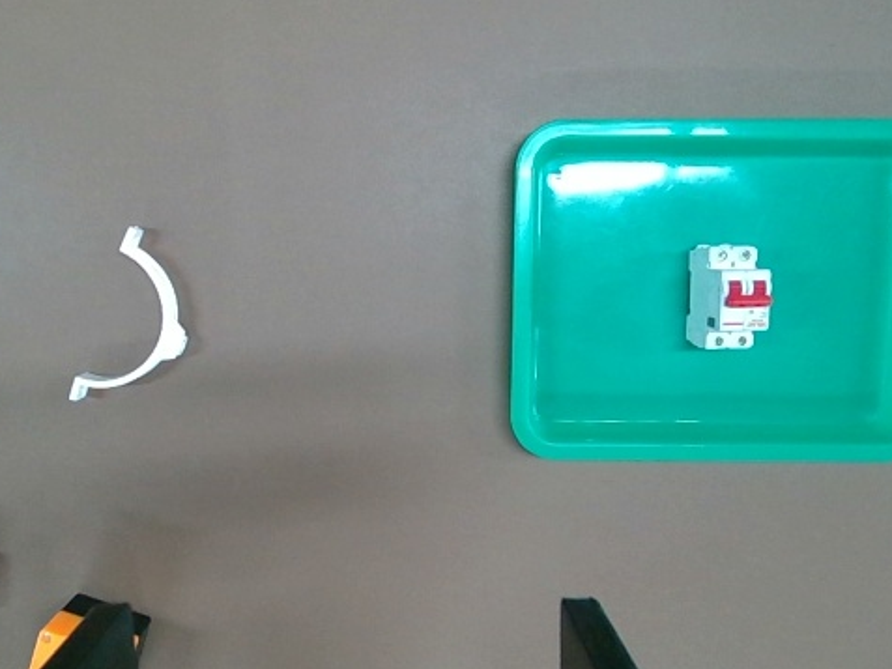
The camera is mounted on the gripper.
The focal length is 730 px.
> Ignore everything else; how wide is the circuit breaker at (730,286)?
61 millimetres
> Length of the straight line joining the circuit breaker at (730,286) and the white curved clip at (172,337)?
429 millimetres
